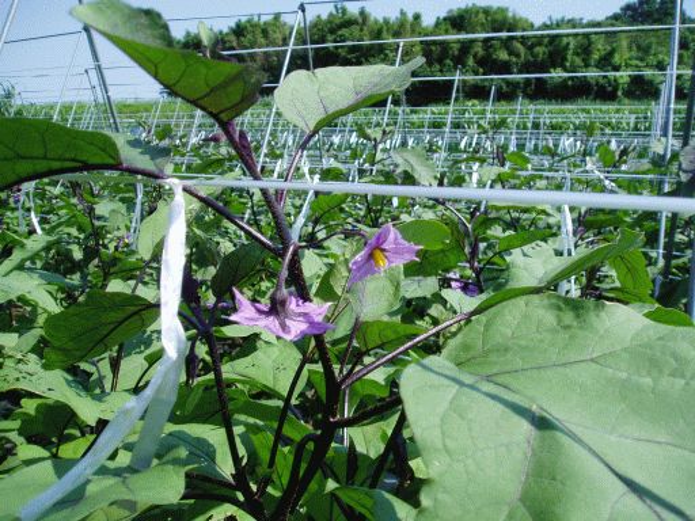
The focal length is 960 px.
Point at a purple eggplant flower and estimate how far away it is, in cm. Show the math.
Location: (283, 316)
Edge pixels: (231, 315), (333, 326)
Span in the image = √((333 - 231)² + (326 - 315)²) = 103 px
True span ≈ 5.6 cm
Depth = focal length · true span / span in the image = 960 · 5.6 / 103 = 52.2 cm
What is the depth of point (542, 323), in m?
0.495
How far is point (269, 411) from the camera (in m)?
0.683
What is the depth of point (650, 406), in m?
0.439
